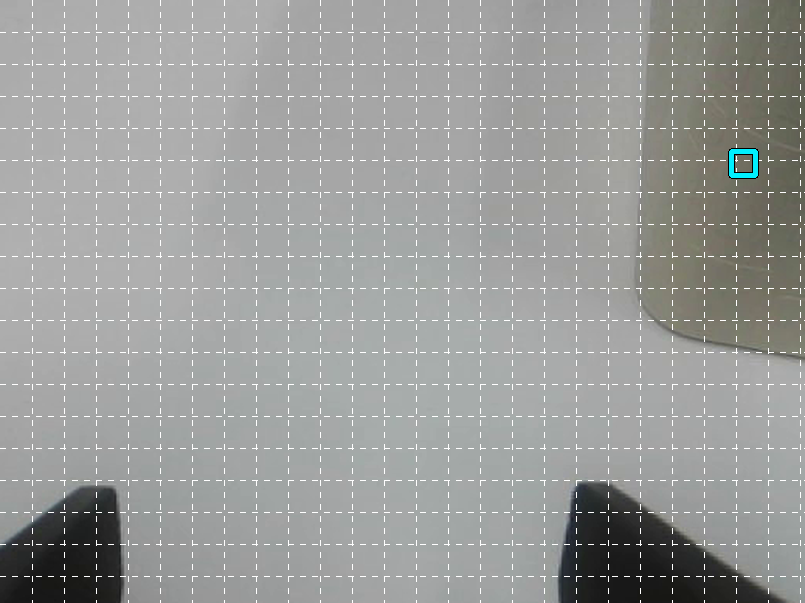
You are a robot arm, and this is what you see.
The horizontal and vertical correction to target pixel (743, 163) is 157 millimetres to the right and 28 millimetres up.
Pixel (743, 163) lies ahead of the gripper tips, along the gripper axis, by 197 millimetres.
